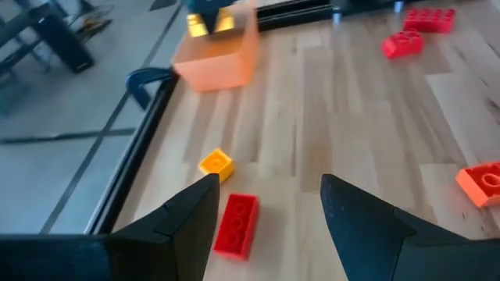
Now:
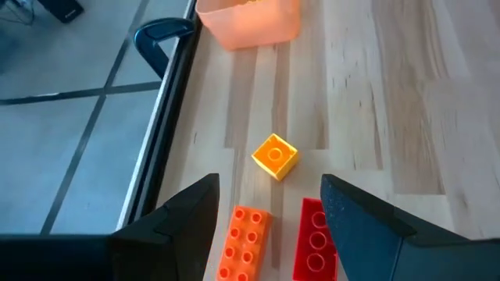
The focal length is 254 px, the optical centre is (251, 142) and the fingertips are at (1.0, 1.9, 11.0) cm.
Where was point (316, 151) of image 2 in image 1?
[249, 164]
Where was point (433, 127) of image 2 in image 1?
[334, 146]
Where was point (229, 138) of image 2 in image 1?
[187, 156]
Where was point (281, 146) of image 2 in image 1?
[220, 157]
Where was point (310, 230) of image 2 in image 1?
[231, 216]
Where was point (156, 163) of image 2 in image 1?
[125, 177]
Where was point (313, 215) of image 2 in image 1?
[236, 206]
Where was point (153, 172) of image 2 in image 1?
[121, 185]
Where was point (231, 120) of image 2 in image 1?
[191, 143]
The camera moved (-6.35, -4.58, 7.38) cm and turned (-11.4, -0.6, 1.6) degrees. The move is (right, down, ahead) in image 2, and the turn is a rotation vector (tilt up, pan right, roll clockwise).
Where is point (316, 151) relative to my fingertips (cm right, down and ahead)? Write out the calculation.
In image 1: (249, 164)
Lens distortion: small
Corrected for the turn = (249, 164) rotated by (11.4, 0.6, -1.6) degrees = (252, 113)
Disparity in x = 252 − 316 = -64 px
Pixels from centre = 252 − 251 = 1 px
Depth = (focal length × move right − pixels from centre × move ahead) ÷ disparity = (254 × (-6.35) − 1 × 7.38) ÷ (-64) = (-1612.9 − 7.38) ÷ (-64) = -1620.28 ÷ (-64) = 25.3 cm
Right of the camera = (x − centre x) × depth ÷ focal length = (316 − 251) × 25.3 ÷ 254 = 6.5 cm
Down from the camera = (y − centre y) × depth ÷ focal length = (151 − 142) × 25.3 ÷ 254 = 0.9 cm
From the fingertips = (right, down, depth) − fingertips = (6.5, 0.9, 25.3) − (1.0, 1.9, 11.0) = (5.5, -1.0, 14.3) cm
Between the fingers? no
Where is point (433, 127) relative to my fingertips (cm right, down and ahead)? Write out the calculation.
In image 1: (334, 146)
Lens distortion: small
Corrected for the turn = (334, 146) rotated by (11.4, 0.6, -1.6) degrees = (338, 92)
Disparity in x = 338 − 433 = -95 px
Pixels from centre = 338 − 251 = 87 px
Depth = (focal length × move right − pixels from centre × move ahead) ÷ disparity = (254 × (-6.35) − 87 × 7.38) ÷ (-95) = (-1612.9 − 642.06) ÷ (-95) = -2254.96 ÷ (-95) = 23.7 cm
Right of the camera ≈ 17.2 cm
Down from the camera ≈ -1.4 cm
From the fingertips = (right, down, depth) − fingertips = (17.2, -1.4, 23.7) − (1.0, 1.9, 11.0) = (16.2, -3.3, 12.7) cm
Between the fingers? no
